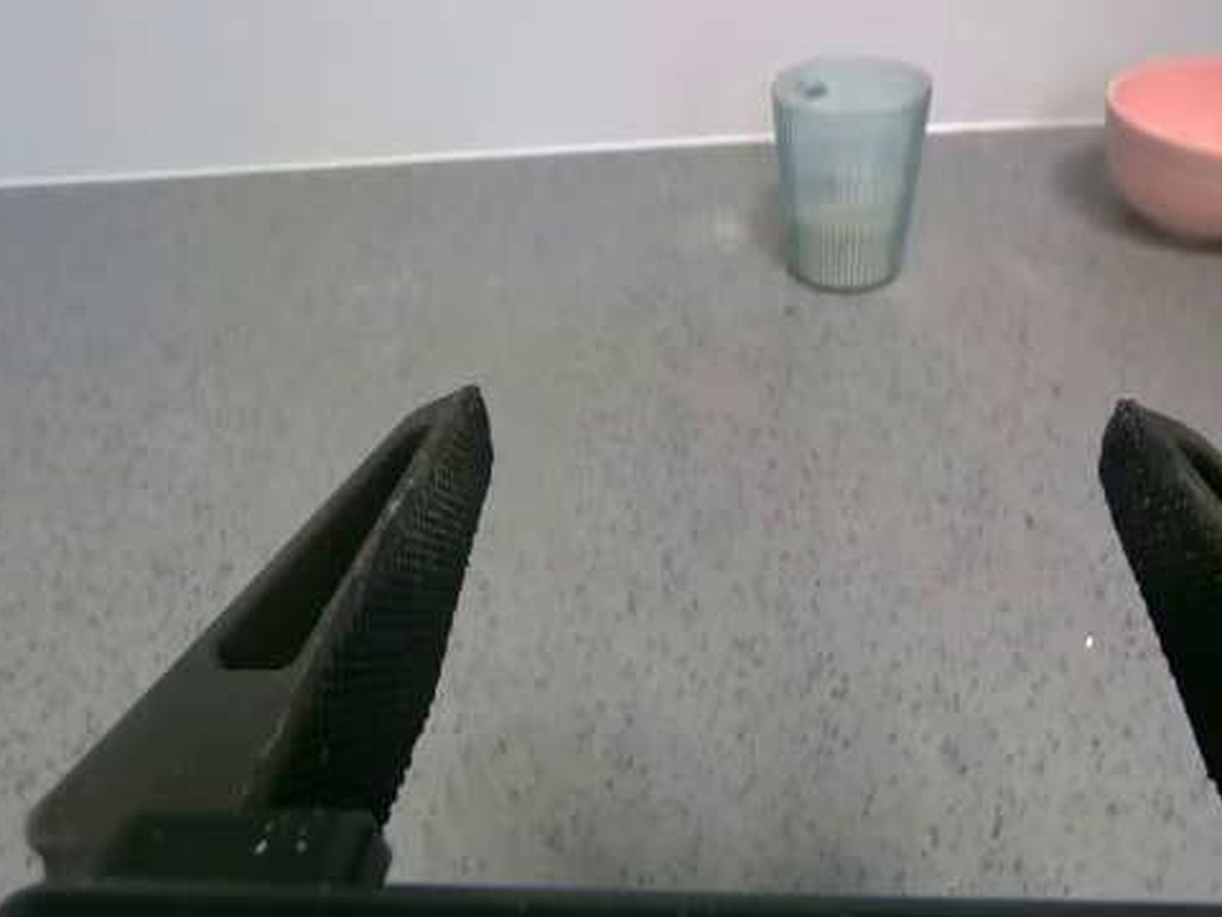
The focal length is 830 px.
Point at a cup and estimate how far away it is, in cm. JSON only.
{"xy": [851, 174], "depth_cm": 43.0}
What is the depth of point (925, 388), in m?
0.418
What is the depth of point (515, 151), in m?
0.660
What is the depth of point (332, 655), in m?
0.076
